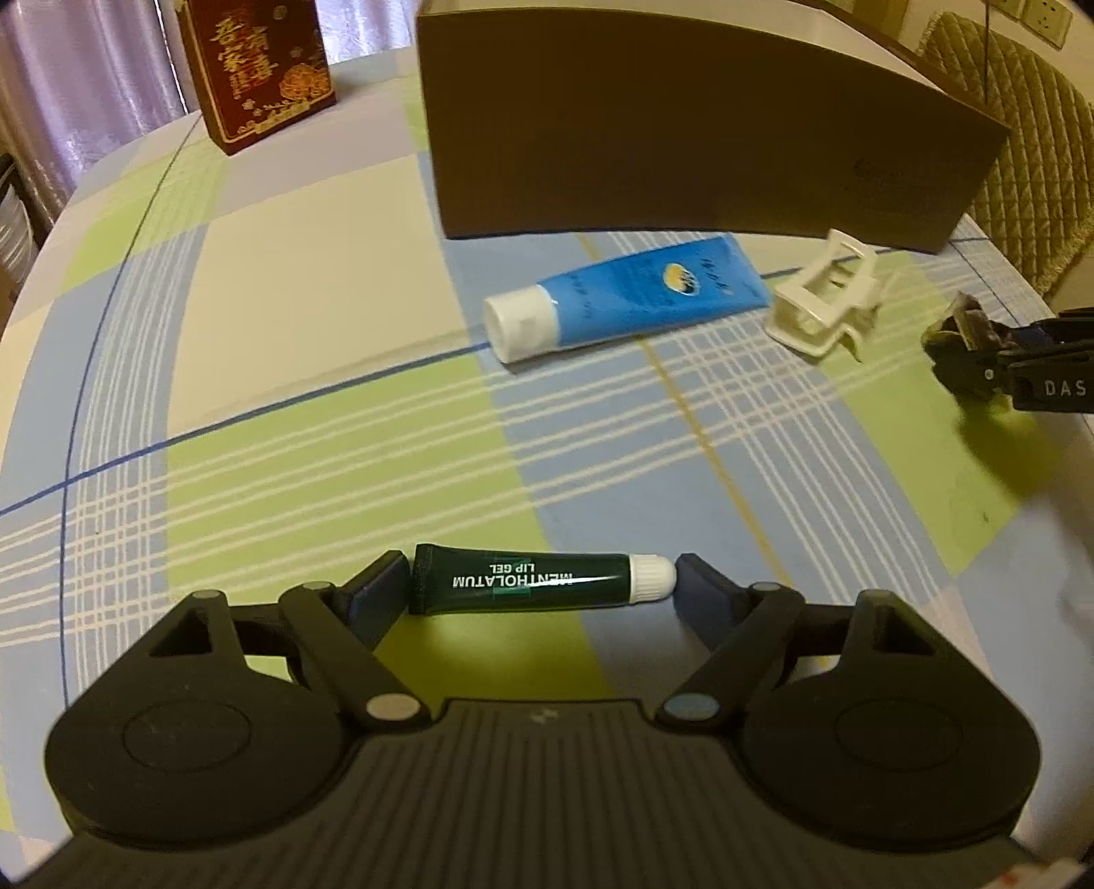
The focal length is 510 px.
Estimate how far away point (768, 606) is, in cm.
9.1
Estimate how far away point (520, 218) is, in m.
0.237
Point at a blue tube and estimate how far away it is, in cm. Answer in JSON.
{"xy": [692, 282], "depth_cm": 22.2}
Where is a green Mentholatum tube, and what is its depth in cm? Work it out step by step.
Pixel: (453, 578)
Endpoints: (542, 552), (542, 610)
Apparent size = 610 - 552 = 58 px
Real size ≈ 1.8 cm
Distance = focal length × real size / apparent size = 510 × 1.8 / 58 = 15.8 cm
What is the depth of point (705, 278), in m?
0.226
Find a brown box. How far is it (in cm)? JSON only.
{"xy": [582, 112], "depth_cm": 18.6}
